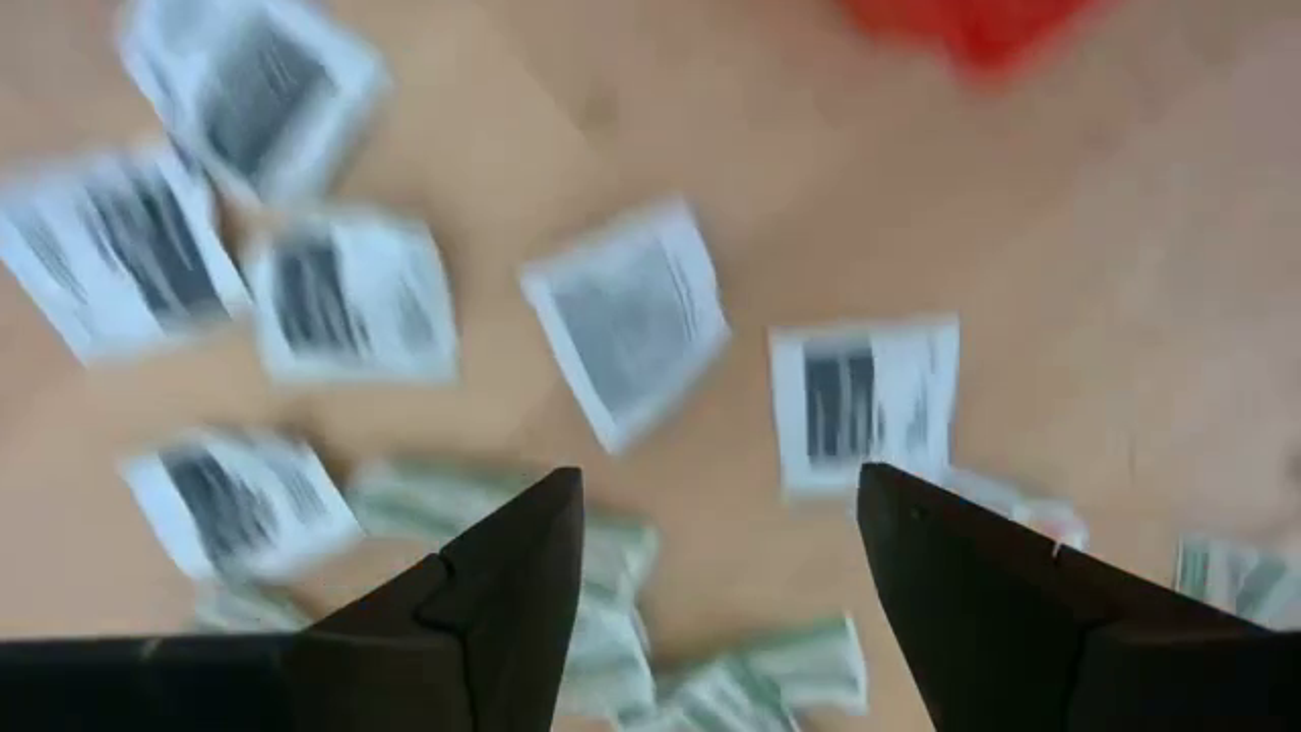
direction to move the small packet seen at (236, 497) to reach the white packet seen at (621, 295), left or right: right
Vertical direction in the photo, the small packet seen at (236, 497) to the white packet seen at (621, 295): up.
